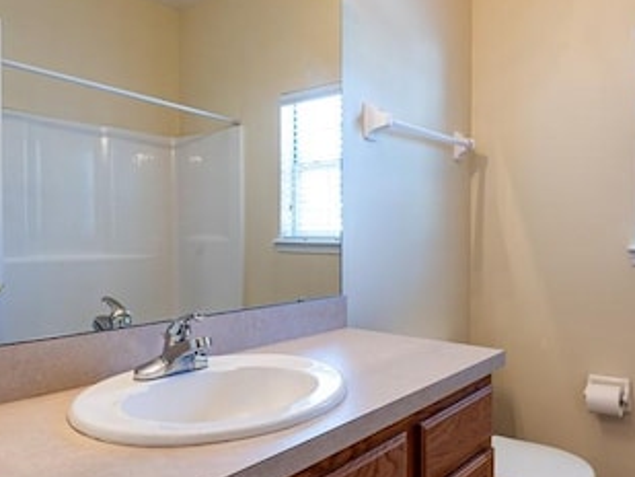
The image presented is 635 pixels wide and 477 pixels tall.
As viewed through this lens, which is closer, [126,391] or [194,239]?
[126,391]

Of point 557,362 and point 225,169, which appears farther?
point 557,362

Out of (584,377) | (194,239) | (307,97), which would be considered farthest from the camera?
(584,377)

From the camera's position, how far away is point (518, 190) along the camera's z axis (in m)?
2.15

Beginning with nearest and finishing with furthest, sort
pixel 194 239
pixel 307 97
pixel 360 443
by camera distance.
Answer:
pixel 360 443, pixel 194 239, pixel 307 97

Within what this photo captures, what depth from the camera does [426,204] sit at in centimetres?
206

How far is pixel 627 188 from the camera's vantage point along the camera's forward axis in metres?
1.84

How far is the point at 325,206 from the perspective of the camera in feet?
5.44

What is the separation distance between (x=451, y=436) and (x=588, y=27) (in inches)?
67.0

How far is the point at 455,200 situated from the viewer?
2228mm

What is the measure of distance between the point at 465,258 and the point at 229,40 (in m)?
1.38

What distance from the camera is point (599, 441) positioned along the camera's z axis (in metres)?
1.91

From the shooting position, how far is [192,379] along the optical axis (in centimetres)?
112

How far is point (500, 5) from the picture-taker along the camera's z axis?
2223mm

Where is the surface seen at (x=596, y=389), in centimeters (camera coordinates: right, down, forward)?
(108, 58, 184)

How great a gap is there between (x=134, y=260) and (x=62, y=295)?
0.56ft

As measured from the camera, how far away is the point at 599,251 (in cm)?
191

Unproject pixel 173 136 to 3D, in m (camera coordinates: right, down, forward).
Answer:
(-0.33, -0.24, 1.33)

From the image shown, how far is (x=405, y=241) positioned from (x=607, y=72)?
1.02m

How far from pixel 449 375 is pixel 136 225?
784mm

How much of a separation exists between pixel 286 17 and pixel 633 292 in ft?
5.16

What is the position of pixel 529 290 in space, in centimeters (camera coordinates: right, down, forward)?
(92, 23, 211)

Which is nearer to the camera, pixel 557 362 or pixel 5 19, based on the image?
pixel 5 19
